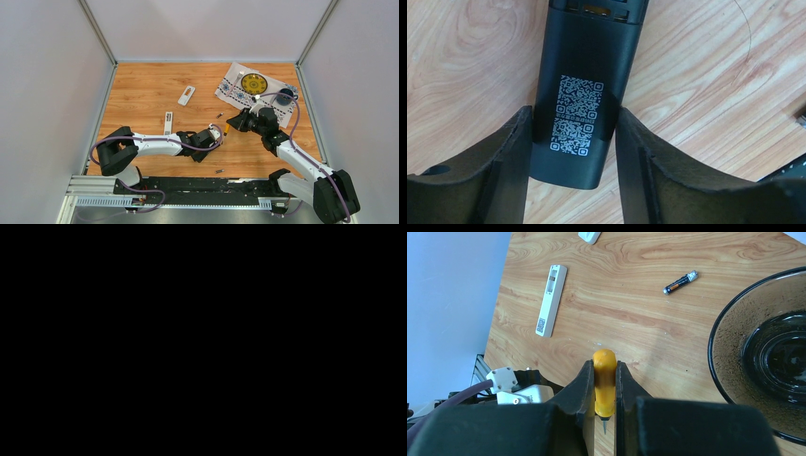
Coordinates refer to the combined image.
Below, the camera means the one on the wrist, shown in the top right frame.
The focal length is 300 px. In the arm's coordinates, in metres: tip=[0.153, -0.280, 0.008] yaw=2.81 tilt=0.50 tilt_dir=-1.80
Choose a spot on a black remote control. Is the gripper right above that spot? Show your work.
Black remote control: at (584, 47)
Where the gripper would land: (574, 112)
Gap right in the image ≈ 0.004 m
Gap up in the image ≈ 0.037 m
Image right, in the arm's axes = (cos(yaw), sin(yaw)) = (cos(2.81), sin(2.81)) = (-0.946, 0.326)
Image up, in the arm's axes = (-sin(yaw), cos(yaw)) = (-0.326, -0.946)
Move = gap right * image right + gap up * image up = 0.004 * (-0.946, 0.326) + 0.037 * (-0.326, -0.946) = (-0.016, -0.034) m
Goal = tip + move = (0.153, -0.280) + (-0.016, -0.034) = (0.137, -0.314) m
Distance to move = sqrt((-0.016)^2 + (-0.034)^2) = 0.038 m
Lined up (within 0.02 m)? 0.038 >= 0.02, so no
